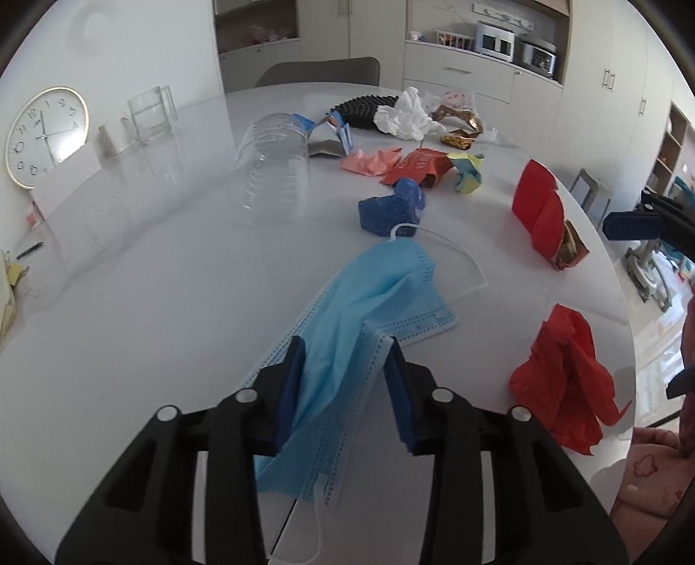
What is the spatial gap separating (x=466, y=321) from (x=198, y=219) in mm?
226

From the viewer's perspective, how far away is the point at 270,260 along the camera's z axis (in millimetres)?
176

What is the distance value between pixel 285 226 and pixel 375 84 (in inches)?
27.81

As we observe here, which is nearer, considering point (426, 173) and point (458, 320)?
point (458, 320)

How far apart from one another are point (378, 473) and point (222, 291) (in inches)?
5.41

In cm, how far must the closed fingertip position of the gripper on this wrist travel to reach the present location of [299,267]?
6.7

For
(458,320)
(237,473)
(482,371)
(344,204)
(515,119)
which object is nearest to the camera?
(237,473)

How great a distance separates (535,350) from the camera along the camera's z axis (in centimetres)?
9.0

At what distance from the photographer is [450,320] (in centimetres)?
14.4

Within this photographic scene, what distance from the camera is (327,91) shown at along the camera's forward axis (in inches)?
21.67

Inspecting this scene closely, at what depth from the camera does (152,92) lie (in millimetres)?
349

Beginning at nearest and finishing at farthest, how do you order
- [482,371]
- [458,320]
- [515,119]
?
[482,371], [458,320], [515,119]

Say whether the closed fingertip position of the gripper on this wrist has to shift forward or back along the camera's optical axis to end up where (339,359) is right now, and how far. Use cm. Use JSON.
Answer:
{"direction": "back", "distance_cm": 3.2}

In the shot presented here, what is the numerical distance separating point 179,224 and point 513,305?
275 millimetres

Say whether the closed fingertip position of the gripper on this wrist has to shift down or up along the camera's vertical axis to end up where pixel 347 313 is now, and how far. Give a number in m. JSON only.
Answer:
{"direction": "up", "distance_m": 0.022}

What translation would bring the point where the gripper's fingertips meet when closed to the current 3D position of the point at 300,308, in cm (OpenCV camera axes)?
(-2.4, -2.1, 2.1)

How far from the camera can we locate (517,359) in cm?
12.6

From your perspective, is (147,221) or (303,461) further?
(147,221)

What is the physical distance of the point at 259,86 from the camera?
2.452ft

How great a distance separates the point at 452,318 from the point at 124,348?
0.211 meters

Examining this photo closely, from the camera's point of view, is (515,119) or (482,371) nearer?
(482,371)

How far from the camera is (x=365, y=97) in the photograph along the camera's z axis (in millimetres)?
381

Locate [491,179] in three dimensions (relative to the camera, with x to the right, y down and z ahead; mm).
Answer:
(170, -118, 254)

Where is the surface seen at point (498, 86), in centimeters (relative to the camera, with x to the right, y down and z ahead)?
(108.0, -136.0, 123.2)

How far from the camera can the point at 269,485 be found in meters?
0.088

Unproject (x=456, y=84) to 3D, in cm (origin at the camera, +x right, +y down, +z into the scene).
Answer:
(79.1, -138.7, 135.3)

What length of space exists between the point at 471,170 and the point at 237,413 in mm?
248
